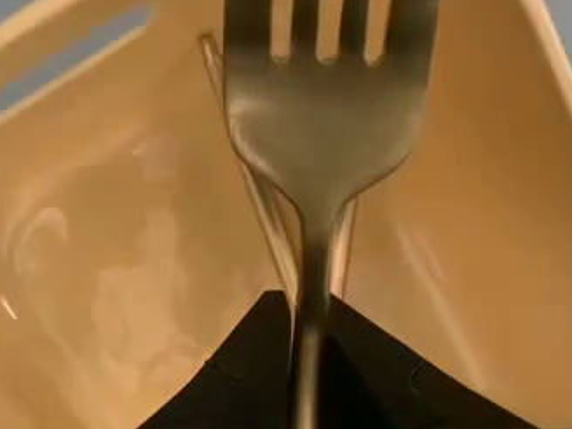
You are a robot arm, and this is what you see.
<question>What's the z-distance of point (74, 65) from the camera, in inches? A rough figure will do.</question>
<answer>Approximately 6 inches.</answer>
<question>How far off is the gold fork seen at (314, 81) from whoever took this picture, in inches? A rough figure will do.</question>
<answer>Approximately 4 inches.</answer>
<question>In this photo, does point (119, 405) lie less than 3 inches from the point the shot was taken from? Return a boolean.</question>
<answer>False</answer>
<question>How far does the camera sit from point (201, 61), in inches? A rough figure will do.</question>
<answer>Approximately 6 inches.</answer>
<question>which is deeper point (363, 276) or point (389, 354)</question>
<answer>Point (363, 276).</answer>
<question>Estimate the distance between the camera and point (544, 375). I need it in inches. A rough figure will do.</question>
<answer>Approximately 7 inches.</answer>
